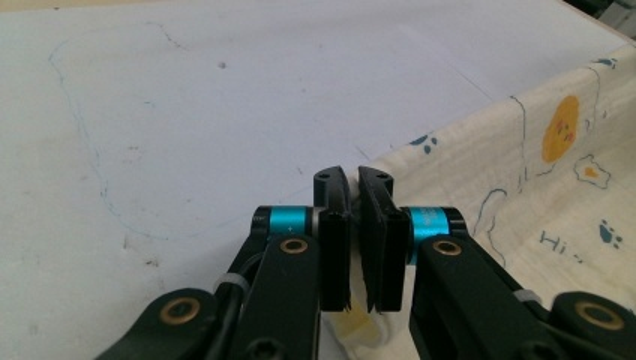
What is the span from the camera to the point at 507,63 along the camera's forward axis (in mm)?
340

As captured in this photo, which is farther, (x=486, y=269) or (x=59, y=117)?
(x=59, y=117)

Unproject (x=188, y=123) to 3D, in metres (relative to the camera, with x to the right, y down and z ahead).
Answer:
(-0.074, -0.032, 0.186)

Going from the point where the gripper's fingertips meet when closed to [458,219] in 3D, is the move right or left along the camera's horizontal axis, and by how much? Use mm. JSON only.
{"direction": "right", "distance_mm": 22}

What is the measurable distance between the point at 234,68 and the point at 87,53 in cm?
9.1

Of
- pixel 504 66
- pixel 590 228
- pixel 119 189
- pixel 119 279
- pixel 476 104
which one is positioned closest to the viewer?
pixel 119 279

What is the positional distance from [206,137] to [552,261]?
0.196m

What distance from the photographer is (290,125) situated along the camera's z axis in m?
0.203

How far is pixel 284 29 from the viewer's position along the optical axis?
280mm

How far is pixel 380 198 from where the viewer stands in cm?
8.3

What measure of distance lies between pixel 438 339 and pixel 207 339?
44 millimetres

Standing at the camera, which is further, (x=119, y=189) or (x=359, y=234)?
(x=119, y=189)

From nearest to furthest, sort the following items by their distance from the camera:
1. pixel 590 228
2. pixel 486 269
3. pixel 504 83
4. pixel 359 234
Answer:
pixel 486 269 → pixel 359 234 → pixel 590 228 → pixel 504 83

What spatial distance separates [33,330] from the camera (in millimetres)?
111

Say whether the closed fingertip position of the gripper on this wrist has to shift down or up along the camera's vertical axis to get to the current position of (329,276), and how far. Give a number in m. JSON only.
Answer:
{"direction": "down", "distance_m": 0.018}

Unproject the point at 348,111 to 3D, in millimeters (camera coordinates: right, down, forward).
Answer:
(22, -46, 224)

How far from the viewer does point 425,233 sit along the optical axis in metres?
0.075

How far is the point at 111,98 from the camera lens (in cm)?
18.6

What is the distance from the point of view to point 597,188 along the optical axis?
202 mm

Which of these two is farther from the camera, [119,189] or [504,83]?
[504,83]

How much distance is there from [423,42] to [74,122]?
0.997 feet

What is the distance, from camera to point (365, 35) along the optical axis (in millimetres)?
308

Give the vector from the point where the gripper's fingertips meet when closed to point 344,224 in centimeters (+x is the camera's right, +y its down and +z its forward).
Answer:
(-0.4, 0.4, -3.5)

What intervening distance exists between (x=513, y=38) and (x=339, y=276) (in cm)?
43.0

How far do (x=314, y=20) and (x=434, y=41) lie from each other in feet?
0.419

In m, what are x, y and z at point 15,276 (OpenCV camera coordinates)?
(-0.112, 0.036, 0.120)

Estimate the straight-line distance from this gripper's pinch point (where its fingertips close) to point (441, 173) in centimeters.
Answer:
4.9
